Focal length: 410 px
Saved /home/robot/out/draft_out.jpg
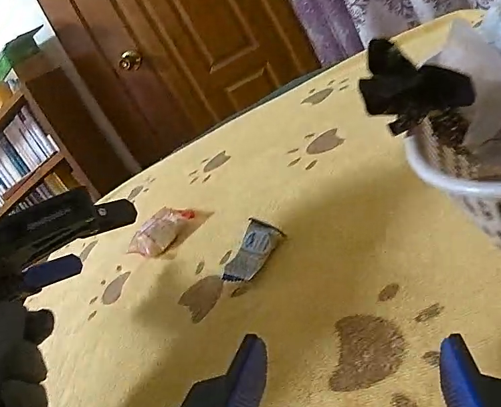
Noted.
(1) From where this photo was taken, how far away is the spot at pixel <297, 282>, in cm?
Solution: 24.4cm
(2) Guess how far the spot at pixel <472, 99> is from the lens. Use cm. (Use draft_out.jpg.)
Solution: 12.9cm
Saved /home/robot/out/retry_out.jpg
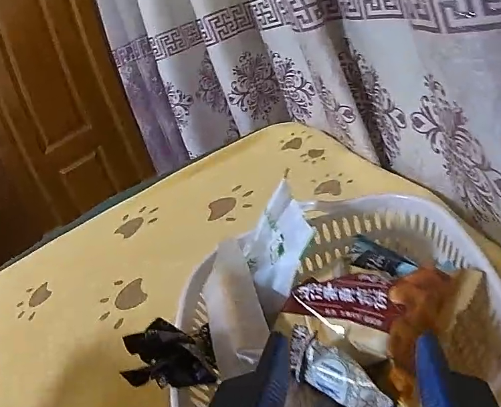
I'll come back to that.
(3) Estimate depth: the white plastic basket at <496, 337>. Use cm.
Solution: 15.1cm
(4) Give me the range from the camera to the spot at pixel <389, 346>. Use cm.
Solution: 14.7cm
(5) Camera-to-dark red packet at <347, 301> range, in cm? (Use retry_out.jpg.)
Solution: 17.0cm
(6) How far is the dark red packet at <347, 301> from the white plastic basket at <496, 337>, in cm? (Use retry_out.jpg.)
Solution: 7.1cm
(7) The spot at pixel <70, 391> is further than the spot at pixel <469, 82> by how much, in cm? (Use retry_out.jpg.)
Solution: 11.3cm
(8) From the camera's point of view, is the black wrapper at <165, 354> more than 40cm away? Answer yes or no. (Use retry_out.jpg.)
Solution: no
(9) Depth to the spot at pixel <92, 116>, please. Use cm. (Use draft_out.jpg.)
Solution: 143.8cm
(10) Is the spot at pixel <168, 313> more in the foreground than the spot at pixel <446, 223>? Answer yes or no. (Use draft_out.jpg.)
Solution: no
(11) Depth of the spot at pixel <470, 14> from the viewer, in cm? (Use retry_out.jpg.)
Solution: 16.9cm
